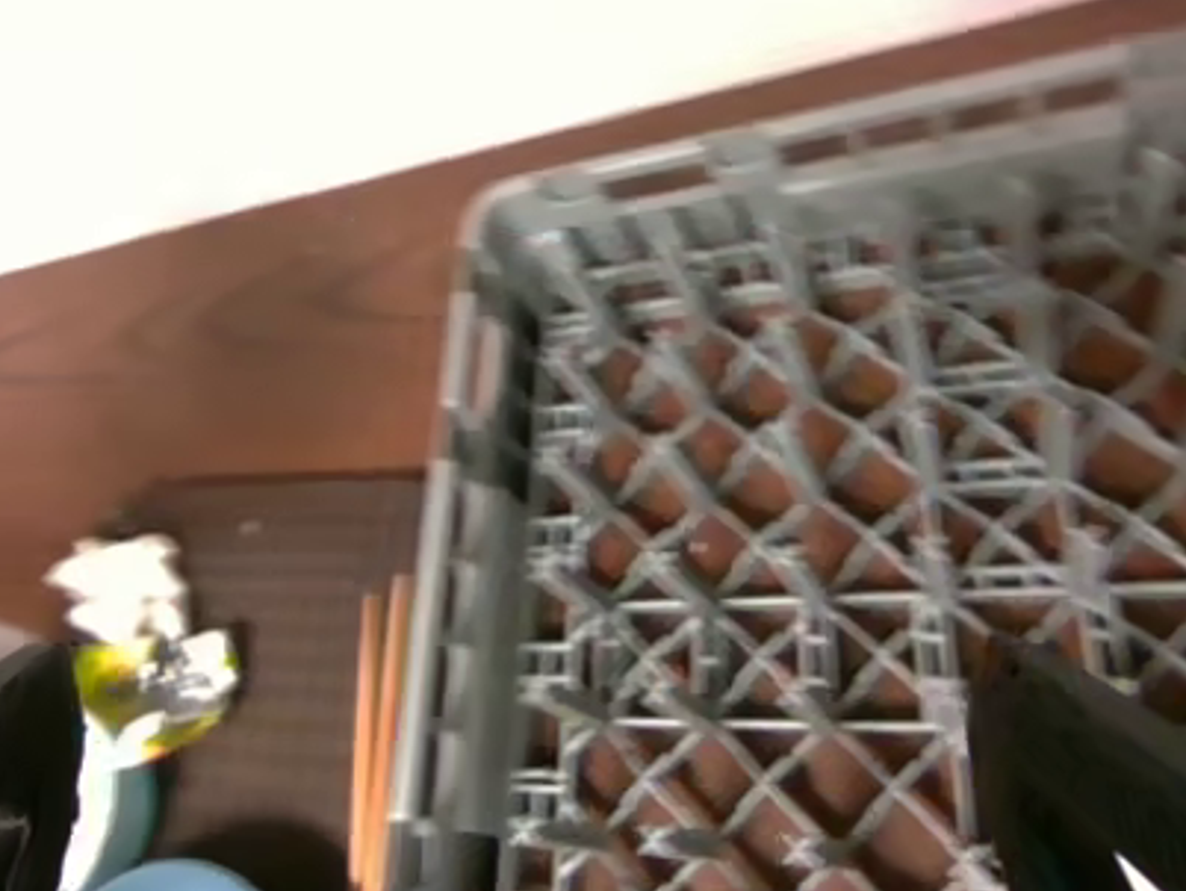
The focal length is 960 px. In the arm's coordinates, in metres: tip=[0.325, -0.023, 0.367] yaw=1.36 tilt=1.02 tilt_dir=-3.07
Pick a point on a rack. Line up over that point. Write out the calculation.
Rack: at (927, 438)
Spot straight below the gripper: (920, 878)
Gap right in the picture ~ 0.038 m
Gap up in the picture ~ 0.183 m
Picture right, in the arm's axes = (cos(yaw), sin(yaw)) = (cos(1.36), sin(1.36)) = (0.209, 0.978)
Picture up, in the arm's axes = (-sin(yaw), cos(yaw)) = (-0.978, 0.209)
Move = gap right * picture right + gap up * picture up = 0.038 * (0.209, 0.978) + 0.183 * (-0.978, 0.209) = (-0.171, 0.075) m
New position = tip + move = (0.325, -0.023) + (-0.171, 0.075) = (0.154, 0.052) m
Distance to move = sqrt((-0.171)**2 + 0.075**2) = 0.187 m
Lined up before moving (within 0.02 m)? 0.187 >= 0.02, so no
